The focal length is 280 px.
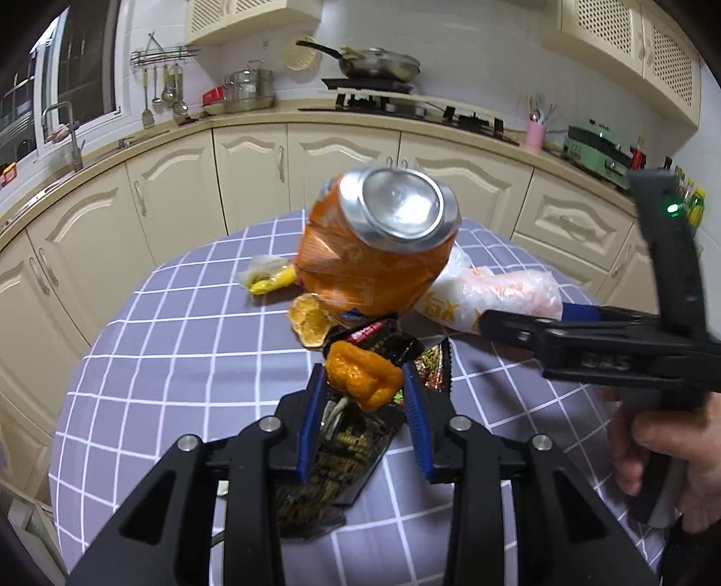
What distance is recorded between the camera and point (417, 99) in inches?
28.43

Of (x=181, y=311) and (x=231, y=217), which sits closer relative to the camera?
(x=181, y=311)

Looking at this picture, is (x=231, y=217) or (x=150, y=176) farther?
(x=231, y=217)

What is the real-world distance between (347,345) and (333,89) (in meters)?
1.063

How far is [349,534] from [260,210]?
1.196m

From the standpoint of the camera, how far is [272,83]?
1.115 m

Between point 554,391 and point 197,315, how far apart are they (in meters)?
0.287

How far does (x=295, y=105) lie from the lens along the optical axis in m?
1.182

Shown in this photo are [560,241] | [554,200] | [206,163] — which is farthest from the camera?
[206,163]

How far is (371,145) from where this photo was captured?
0.771 m

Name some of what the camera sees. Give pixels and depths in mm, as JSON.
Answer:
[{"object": "crushed can", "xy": [379, 253], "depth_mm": 142}]

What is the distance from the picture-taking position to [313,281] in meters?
0.167

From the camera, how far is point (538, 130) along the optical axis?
0.806m

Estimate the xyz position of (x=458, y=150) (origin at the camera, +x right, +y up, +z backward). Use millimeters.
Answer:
(276, 436, -686)

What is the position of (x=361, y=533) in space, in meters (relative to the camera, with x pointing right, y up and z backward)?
(-0.001, -0.114, -0.101)

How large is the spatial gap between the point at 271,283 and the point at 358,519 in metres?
0.173

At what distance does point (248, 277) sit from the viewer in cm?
20.8

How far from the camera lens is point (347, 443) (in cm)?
12.2
